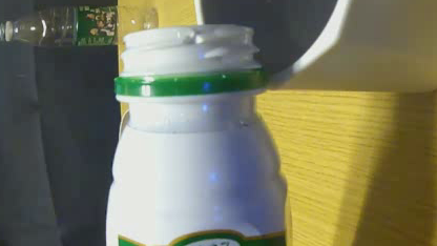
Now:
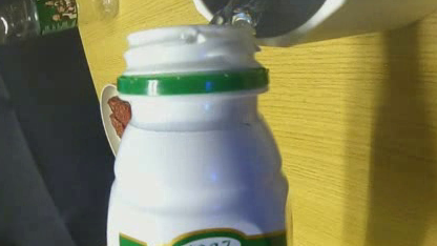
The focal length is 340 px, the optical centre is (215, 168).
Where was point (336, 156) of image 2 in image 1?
[330, 223]
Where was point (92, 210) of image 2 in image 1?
[91, 225]
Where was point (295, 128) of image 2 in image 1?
[297, 189]
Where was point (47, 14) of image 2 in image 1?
[87, 26]
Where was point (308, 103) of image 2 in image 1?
[314, 164]
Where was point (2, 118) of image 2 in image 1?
[26, 119]
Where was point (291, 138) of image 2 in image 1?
[293, 198]
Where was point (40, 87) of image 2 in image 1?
[70, 98]
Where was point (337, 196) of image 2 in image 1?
out of view
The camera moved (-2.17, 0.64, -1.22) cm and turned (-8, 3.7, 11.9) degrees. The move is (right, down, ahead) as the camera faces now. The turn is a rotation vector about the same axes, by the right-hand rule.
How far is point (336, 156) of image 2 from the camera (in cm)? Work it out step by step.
In image 1: (330, 223)
Lens distortion: too large to triangulate
Depth by eye ~ 24.1 cm
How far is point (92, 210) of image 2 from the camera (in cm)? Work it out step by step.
In image 1: (91, 225)
Lens distortion: too large to triangulate
Depth by eye ~ 78.7 cm
